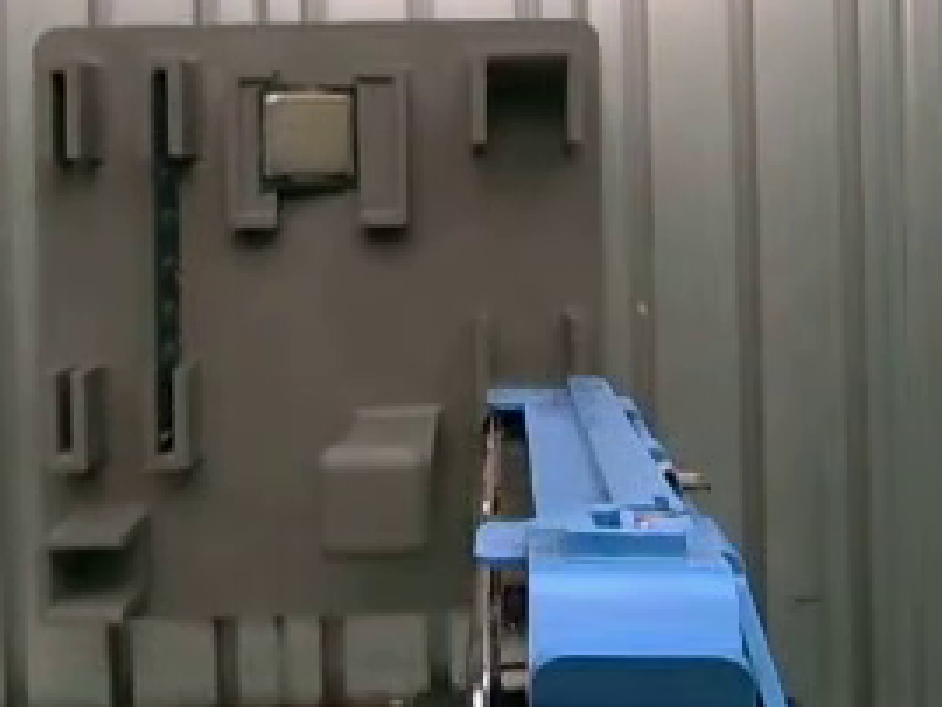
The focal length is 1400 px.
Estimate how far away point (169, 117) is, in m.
0.491
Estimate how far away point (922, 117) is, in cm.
52.4
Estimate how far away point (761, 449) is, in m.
0.523
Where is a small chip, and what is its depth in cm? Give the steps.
Position in the image: (309, 134)
Opposite edges: (308, 89), (308, 187)
Size in the image = 187 - 89 = 98 px
True size ~ 3.5 cm
Distance = focal length * true size / size in the image = 1400 * 3.5 / 98 = 50.0 cm
